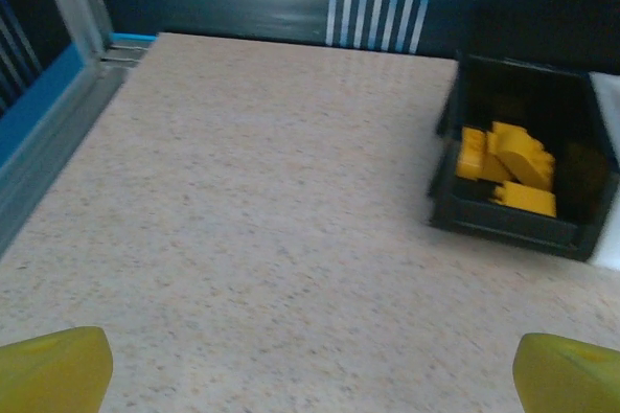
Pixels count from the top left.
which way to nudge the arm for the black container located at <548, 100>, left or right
Right
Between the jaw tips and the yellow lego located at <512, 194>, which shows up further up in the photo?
The yellow lego located at <512, 194>
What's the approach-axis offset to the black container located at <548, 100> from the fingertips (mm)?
Around 329 mm
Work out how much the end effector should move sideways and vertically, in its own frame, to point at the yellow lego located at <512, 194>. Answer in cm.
Right: 16.3 cm; down: 7.0 cm
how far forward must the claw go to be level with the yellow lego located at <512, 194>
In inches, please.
Around 9.1 in
